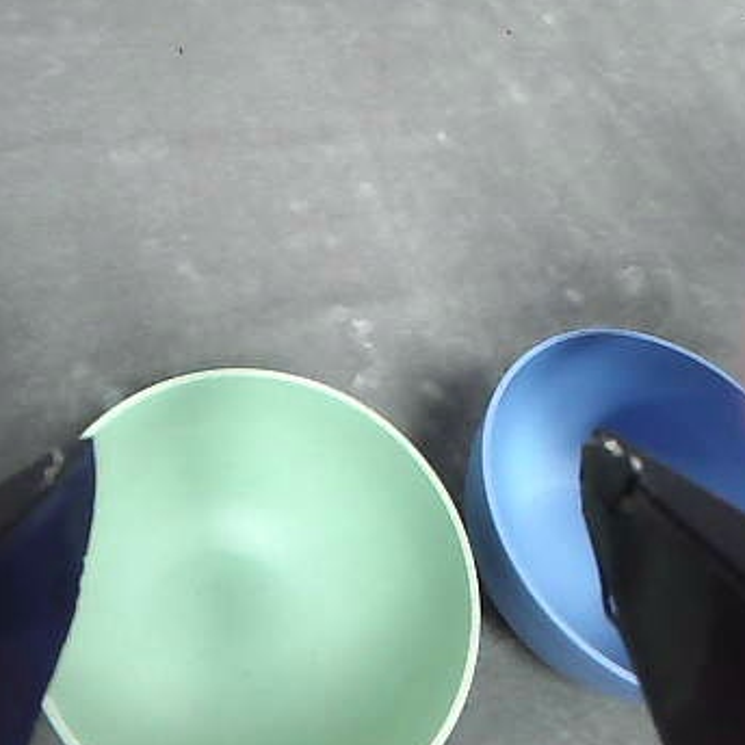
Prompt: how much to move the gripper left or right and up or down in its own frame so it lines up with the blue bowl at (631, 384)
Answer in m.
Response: Go 0.126 metres right and 0.127 metres down.

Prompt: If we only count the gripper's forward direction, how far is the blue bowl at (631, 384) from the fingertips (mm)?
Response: About 271 millimetres along the axis.

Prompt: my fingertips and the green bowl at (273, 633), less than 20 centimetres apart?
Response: nope

